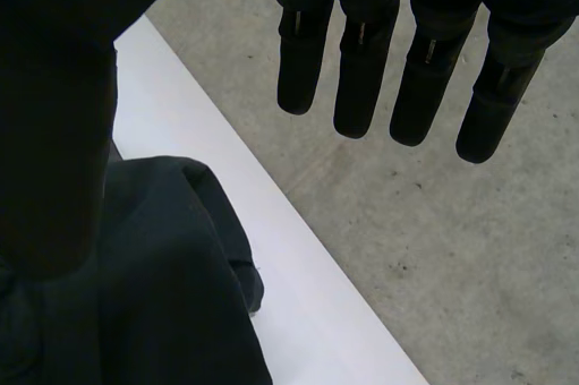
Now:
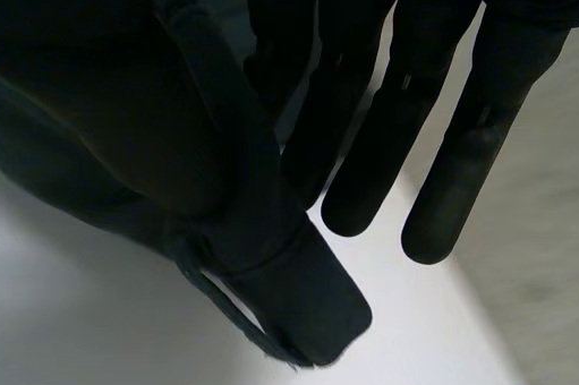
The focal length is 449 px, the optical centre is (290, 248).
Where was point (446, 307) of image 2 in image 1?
[326, 298]
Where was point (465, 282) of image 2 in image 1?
[346, 272]
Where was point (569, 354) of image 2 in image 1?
[432, 316]
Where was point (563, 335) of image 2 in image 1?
[426, 301]
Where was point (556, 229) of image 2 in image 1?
[406, 217]
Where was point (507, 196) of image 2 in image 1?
[366, 196]
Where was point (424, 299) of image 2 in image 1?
[303, 296]
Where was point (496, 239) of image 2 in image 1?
[365, 232]
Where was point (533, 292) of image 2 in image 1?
[398, 271]
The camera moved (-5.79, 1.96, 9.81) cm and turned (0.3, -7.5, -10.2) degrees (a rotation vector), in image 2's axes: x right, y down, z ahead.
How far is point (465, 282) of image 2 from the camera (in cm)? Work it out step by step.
Match in image 1: (346, 272)
Lens distortion: small
Corrected for the turn = (346, 272) rotated by (-0.3, 7.5, 10.2) degrees = (401, 290)
Parallax in x = 401 - 465 = -64 px
Pixels from centre = 401 - 290 = 111 px
Depth = (focal length * move right - pixels from centre * move ahead) / parallax = (449 * (-5.79) - 111 * 9.81) / (-64) = (-2599.71 - 1088.91) / (-64) = -3688.62 / (-64) = 57.6 cm
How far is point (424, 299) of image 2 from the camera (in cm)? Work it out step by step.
Match in image 1: (303, 296)
Lens distortion: small
Corrected for the turn = (303, 296) rotated by (-0.3, 7.5, 10.2) degrees = (353, 306)
Parallax in x = 353 - 424 = -71 px
Pixels from centre = 353 - 290 = 63 px
Depth = (focal length * move right - pixels from centre * move ahead) / parallax = (449 * (-5.79) - 63 * 9.81) / (-71) = (-2599.71 - 618.03) / (-71) = -3217.74 / (-71) = 45.3 cm
